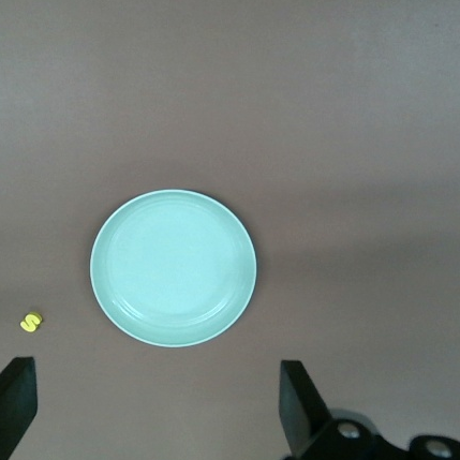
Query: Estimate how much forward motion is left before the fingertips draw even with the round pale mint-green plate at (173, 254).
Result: 347 millimeters.
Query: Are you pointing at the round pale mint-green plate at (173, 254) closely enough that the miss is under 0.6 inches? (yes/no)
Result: No.
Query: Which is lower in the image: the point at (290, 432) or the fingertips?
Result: The point at (290, 432).
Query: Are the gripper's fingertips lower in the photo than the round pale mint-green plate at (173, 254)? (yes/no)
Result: Yes.
